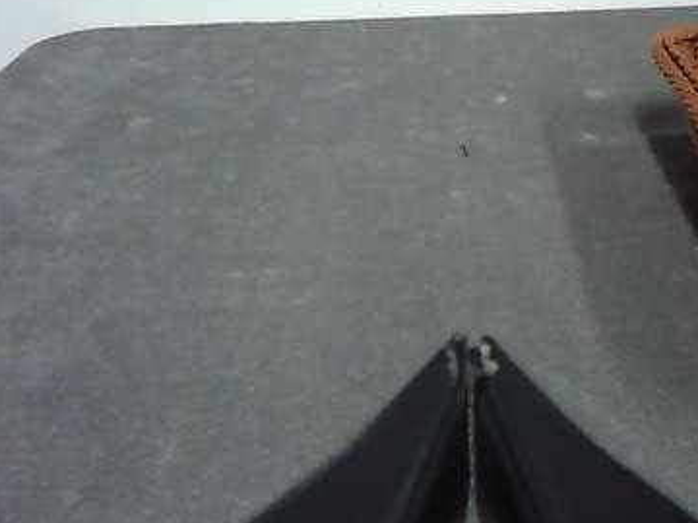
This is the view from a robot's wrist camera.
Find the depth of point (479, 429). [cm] 10.9
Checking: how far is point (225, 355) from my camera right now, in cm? 36.7
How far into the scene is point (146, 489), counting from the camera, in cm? 31.2
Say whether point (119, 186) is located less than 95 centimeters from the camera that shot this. yes
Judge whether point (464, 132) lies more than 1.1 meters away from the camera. no
